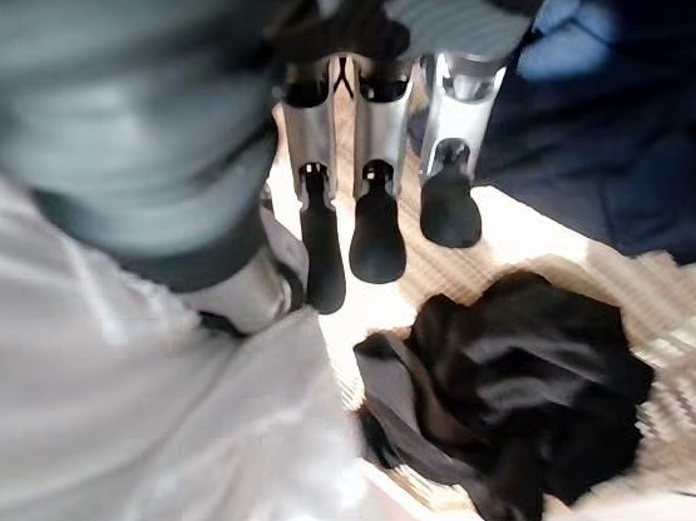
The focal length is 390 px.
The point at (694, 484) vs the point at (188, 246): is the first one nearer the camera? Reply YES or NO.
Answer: NO
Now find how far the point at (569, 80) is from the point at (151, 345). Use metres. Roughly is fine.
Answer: About 0.18 meters
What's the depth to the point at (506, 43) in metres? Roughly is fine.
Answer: About 0.08 meters
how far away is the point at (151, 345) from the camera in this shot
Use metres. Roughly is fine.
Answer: About 0.08 meters
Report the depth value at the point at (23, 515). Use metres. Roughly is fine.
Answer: About 0.06 meters
